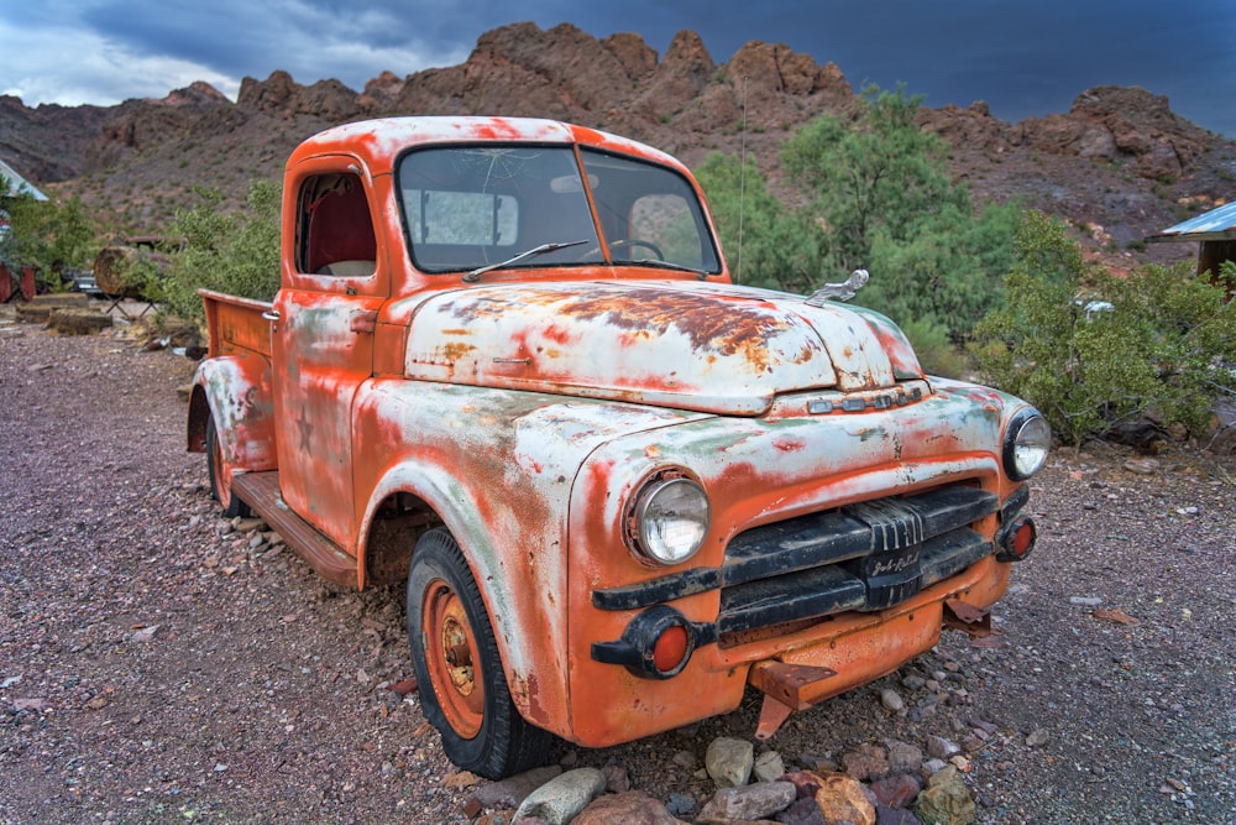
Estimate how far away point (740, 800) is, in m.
2.19
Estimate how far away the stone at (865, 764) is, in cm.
247.9
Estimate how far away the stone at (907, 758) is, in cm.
251.3
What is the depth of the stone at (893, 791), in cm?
232.4
